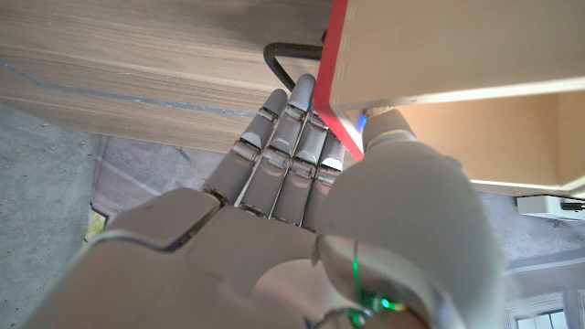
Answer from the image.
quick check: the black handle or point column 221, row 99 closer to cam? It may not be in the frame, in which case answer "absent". black handle
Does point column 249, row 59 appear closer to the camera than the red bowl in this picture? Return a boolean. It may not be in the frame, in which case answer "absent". absent
